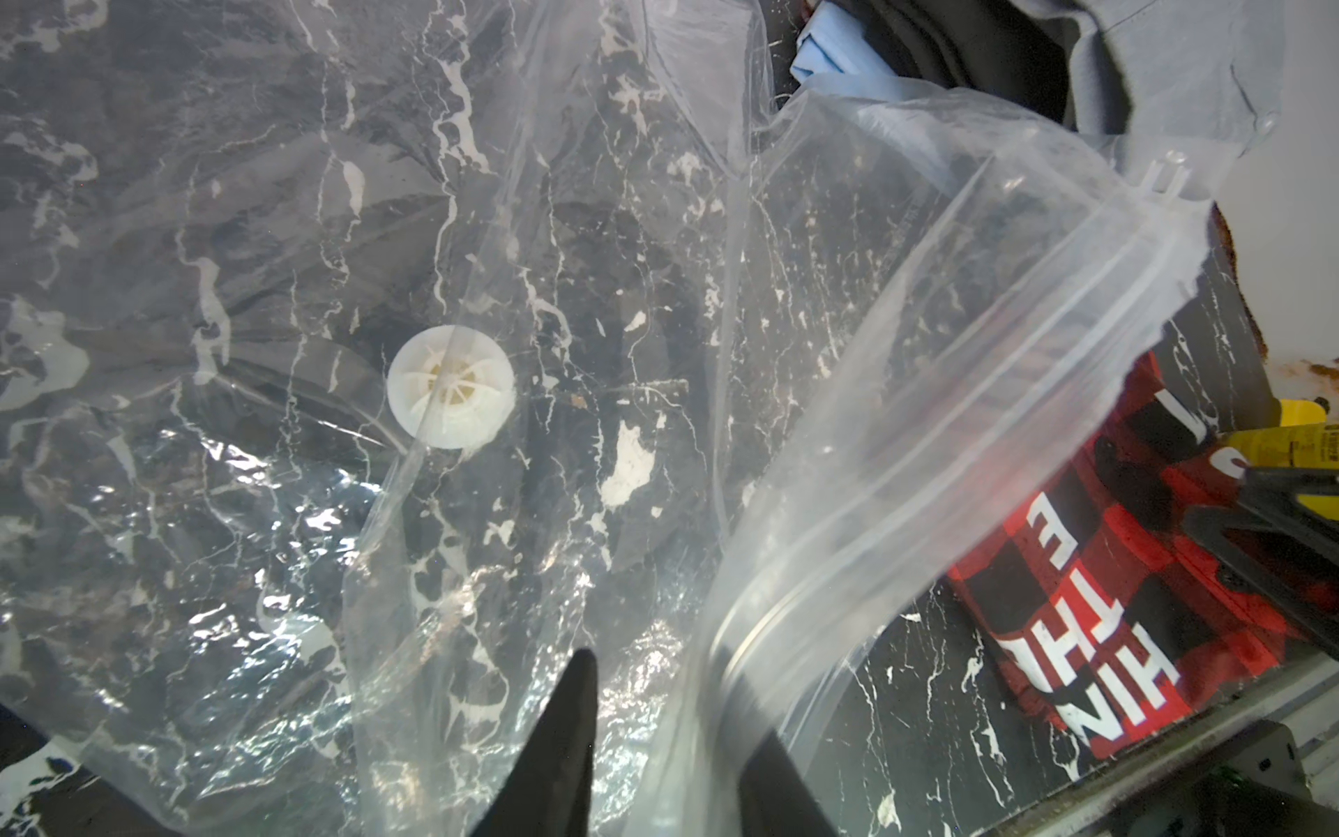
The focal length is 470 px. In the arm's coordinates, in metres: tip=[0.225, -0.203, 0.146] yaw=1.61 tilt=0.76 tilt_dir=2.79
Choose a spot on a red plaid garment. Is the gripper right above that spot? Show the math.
Red plaid garment: pixel (1109, 612)
Spot straight below the gripper: (562, 592)
Offset right in the image ≈ 0.287 m
Offset up in the image ≈ -0.017 m
Image right, in the arm's axes = (cos(yaw), sin(yaw)) = (cos(1.61), sin(1.61)) = (-0.039, 0.999)
Image up, in the arm's axes = (-sin(yaw), cos(yaw)) = (-0.999, -0.039)
Move = offset right * image right + offset up * image up = 0.287 * (-0.039, 0.999) + (-0.017) * (-0.999, -0.039) = (0.006, 0.287) m
New position = tip + move = (0.225, -0.203) + (0.006, 0.287) = (0.231, 0.084) m
Length of the move = sqrt(0.006^2 + 0.287^2) = 0.287 m
Lined up (within 0.02 m)? 0.287 >= 0.02, so no
